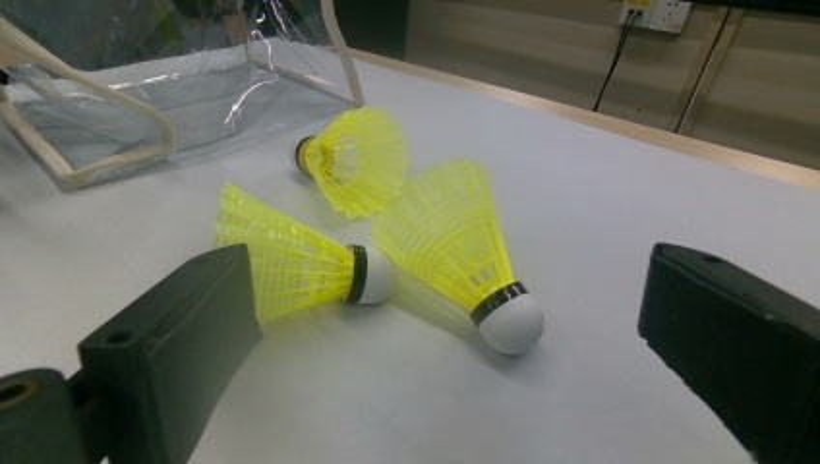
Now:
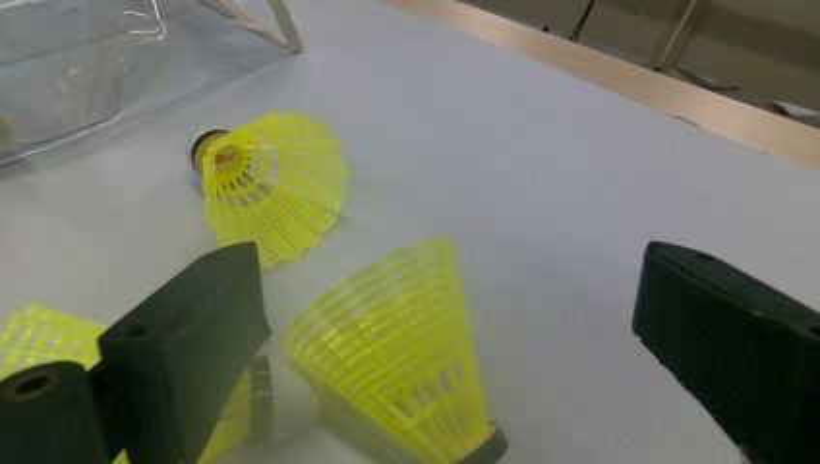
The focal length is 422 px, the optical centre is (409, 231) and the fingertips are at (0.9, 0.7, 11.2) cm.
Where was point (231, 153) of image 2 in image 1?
[321, 153]
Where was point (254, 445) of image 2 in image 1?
[350, 304]
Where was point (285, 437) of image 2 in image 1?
[371, 301]
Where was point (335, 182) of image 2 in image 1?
[398, 168]
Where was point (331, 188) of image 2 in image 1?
[394, 173]
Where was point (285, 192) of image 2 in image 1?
[360, 179]
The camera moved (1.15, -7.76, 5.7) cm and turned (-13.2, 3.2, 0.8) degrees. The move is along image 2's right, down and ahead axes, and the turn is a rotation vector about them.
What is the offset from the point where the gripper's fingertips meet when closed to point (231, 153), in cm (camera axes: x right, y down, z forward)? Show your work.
Same point in image 1: (321, 153)
Lens distortion: small
Corrected for the turn = (321, 153) rotated by (13.2, -3.2, -0.8) degrees = (287, 46)
Shift in y = 46 - 153 = -107 px
Pixels from centre = 46 - 231 = -185 px
Depth = (focal length * move down - pixels from centre * move ahead) / shift = (422 * (-7.76) - (-185) * 5.7) / (-107) = (-3274.72 - (-1054.5)) / (-107) = -2220.22 / (-107) = 20.7 cm
Right of the camera = (x - centre x) * depth / focal length = (231 - 409) * 20.7 / 422 = -8.7 cm
Down from the camera = (y - centre y) * depth / focal length = (153 - 231) * 20.7 / 422 = -3.8 cm
Offset = (right, down, depth) - fingertips = (-8.7, -3.8, 20.7) - (0.9, 0.7, 11.2) = (-9.6, -4.5, 9.5) cm
Between the fingers? no
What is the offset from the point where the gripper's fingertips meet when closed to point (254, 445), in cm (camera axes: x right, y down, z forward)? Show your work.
Same point in image 1: (350, 304)
Lens distortion: small
Corrected for the turn = (350, 304) rotated by (13.2, -3.2, -0.8) degrees = (327, 207)
Shift in y = 207 - 445 = -238 px
Pixels from centre = 207 - 231 = -24 px
Depth = (focal length * move down - pixels from centre * move ahead) / shift = (422 * (-7.76) - (-24) * 5.7) / (-238) = (-3274.72 - (-136.8)) / (-238) = -3137.92 / (-238) = 13.2 cm
Right of the camera = (x - centre x) * depth / focal length = (254 - 409) * 13.2 / 422 = -4.8 cm
Down from the camera = (y - centre y) * depth / focal length = (445 - 231) * 13.2 / 422 = 6.7 cm
Offset = (right, down, depth) - fingertips = (-4.8, 6.7, 13.2) - (0.9, 0.7, 11.2) = (-5.7, 6.0, 2.0) cm
Between the fingers? no
